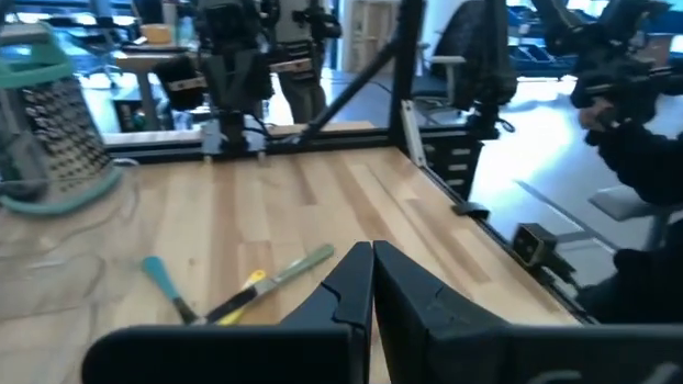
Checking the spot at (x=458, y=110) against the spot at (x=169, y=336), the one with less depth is the spot at (x=169, y=336).
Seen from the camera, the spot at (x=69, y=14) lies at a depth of 3.2 m.
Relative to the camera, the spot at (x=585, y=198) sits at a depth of 2.3 m.
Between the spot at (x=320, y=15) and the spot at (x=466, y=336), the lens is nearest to the spot at (x=466, y=336).
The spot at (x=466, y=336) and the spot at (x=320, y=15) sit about 2.0 m from each other.
